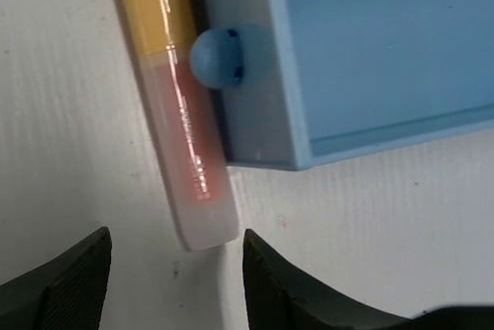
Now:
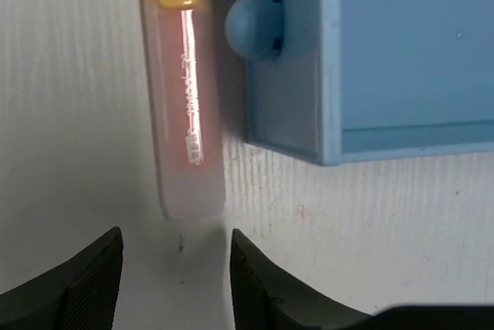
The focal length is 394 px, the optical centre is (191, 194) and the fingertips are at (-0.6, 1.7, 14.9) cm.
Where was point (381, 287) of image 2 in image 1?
[366, 280]
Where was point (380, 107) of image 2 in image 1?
[335, 116]
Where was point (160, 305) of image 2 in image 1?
out of view
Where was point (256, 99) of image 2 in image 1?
[225, 124]
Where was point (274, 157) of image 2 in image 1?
[250, 175]
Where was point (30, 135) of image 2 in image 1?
[18, 185]
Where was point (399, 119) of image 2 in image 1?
[354, 124]
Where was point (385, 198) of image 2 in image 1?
[355, 197]
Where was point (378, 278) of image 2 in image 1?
[363, 273]
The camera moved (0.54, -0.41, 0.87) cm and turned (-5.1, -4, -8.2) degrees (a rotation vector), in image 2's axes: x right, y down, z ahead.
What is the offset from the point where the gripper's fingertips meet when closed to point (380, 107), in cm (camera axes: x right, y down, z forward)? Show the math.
In image 1: (335, 116)
Lens distortion: small
With the camera's turn undone = (335, 116) rotated by (5.1, 4, 8.2) degrees = (383, 101)
Disparity in y = 101 − 107 = -6 px, too small to triangulate
Estimated depth ≈ 15.2 cm
Right of the camera = (x − centre x) × depth / focal length = (380 − 191) × 15.2 / 394 = 7.3 cm
Down from the camera = (y − centre y) × depth / focal length = (107 − 194) × 15.2 / 394 = -3.4 cm
Offset = (right, down, depth) − fingertips = (7.3, -3.4, 15.2) − (-0.6, 1.7, 14.9) = (7.9, -5.1, 0.3) cm
Between the fingers? no
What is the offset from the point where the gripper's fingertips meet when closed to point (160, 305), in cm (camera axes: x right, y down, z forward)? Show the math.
In image 1: out of view, so can't triangulate
Estimated depth ≈ 16.2 cm
Right of the camera = (x − centre x) × depth / focal length = (160 − 191) × 16.2 / 394 = -1.3 cm
Down from the camera = (y − centre y) × depth / focal length = (305 − 194) × 16.2 / 394 = 4.6 cm
Offset = (right, down, depth) − fingertips = (-1.3, 4.6, 16.2) − (-0.6, 1.7, 14.9) = (-0.7, 2.9, 1.3) cm
Between the fingers? no
